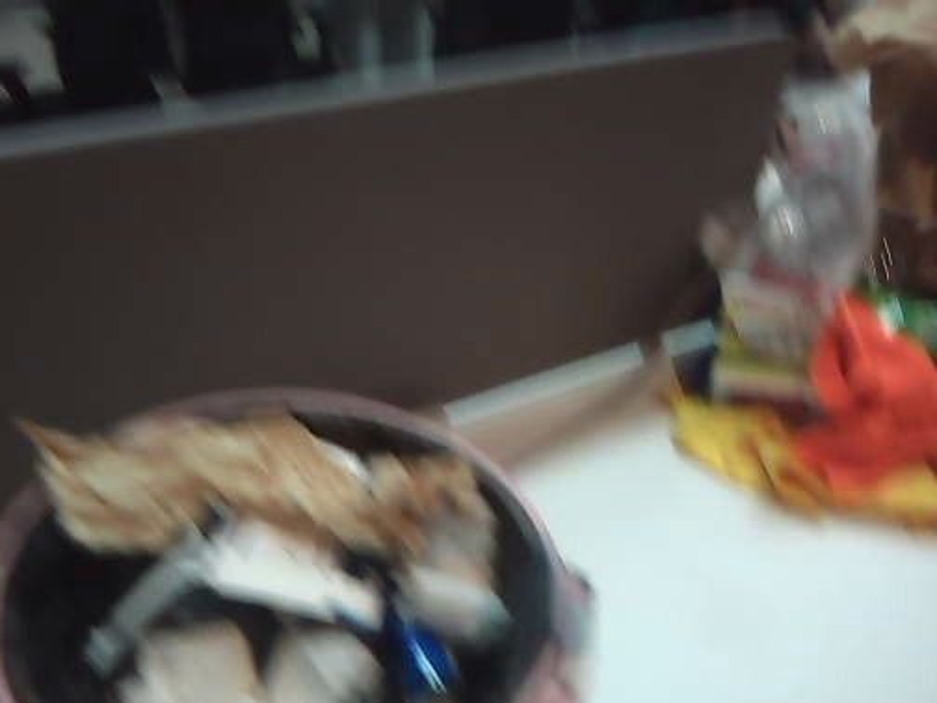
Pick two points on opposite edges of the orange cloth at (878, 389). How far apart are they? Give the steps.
Actual size ~ 15.8 cm
Endpoints: (855, 489), (892, 331)
Apparent size = sqrt((892 - 855)**2 + (489 - 331)**2) = 162 px
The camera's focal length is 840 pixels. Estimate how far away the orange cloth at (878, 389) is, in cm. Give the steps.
Distance from the camera = focal length * actual size / apparent size = 840 * 15.8 / 162 = 81.9 cm
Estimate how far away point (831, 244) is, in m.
0.841
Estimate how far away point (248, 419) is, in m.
0.444
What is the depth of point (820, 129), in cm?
84.7
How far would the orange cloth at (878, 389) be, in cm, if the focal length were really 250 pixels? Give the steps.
Distance from the camera = focal length * actual size / apparent size = 250 * 15.8 / 162 = 24.4 cm
